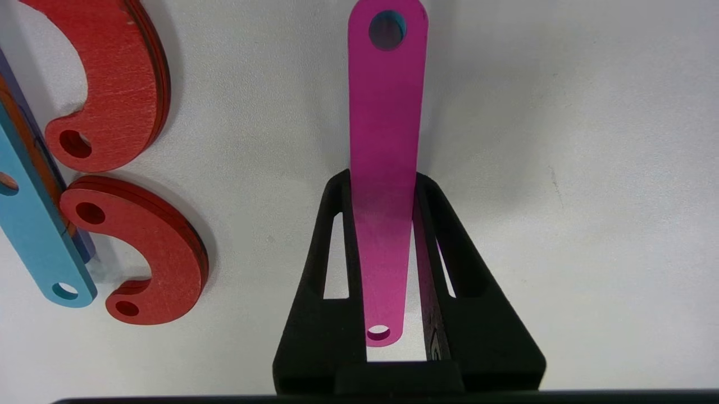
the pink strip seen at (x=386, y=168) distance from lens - 4.0 inches.
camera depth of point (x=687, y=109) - 4.3 inches.
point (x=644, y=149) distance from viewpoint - 4.6 inches.
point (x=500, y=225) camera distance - 5.3 inches.
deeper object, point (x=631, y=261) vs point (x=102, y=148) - Point (x=631, y=261).
